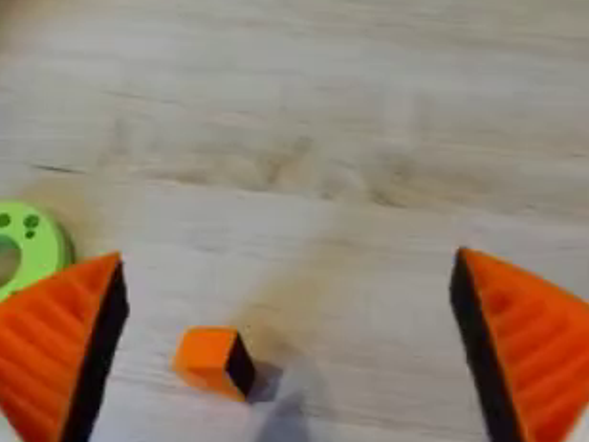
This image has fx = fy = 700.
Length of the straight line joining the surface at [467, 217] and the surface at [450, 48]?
5.2 inches.
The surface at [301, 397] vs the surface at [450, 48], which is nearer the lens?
The surface at [301, 397].
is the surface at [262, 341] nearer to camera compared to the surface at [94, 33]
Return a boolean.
True
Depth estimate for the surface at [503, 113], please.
18.6 inches.
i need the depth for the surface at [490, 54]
19.4 inches.
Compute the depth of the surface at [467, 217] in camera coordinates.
17.4 inches.
